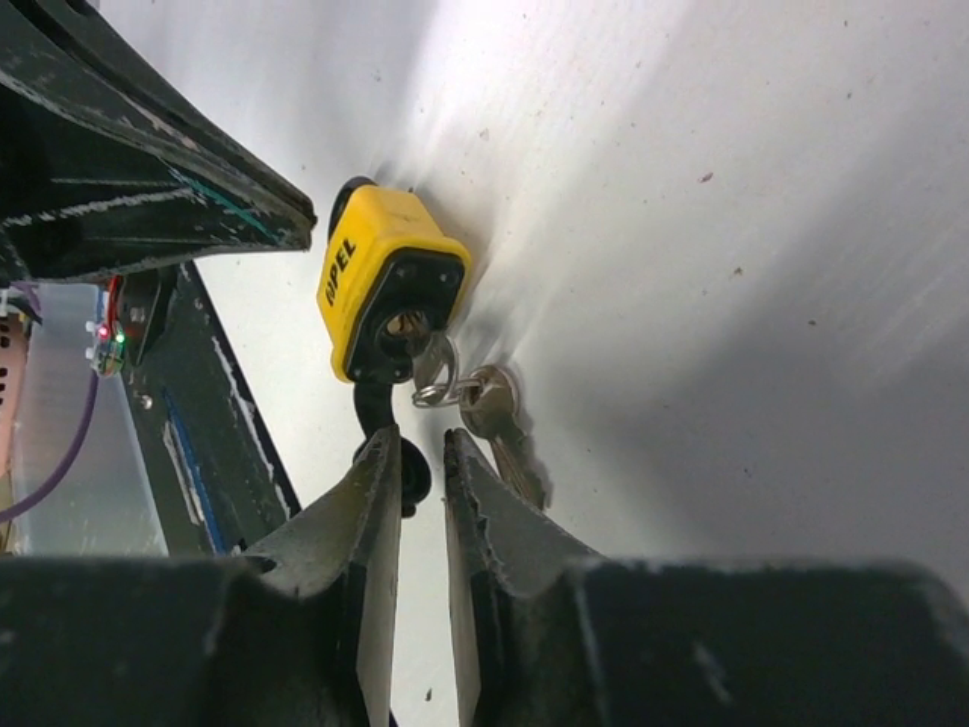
**Is the spare silver key near x=501, y=432 less than 5.7 centimetres from where the fingers end?
[A] No
[B] Yes**
B

